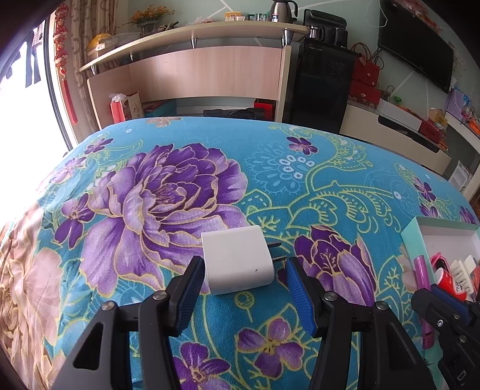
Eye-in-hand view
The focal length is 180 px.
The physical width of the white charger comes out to 4 centimeters.
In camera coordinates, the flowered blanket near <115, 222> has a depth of 15 centimeters.
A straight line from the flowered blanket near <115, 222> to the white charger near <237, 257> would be 13 centimeters long.
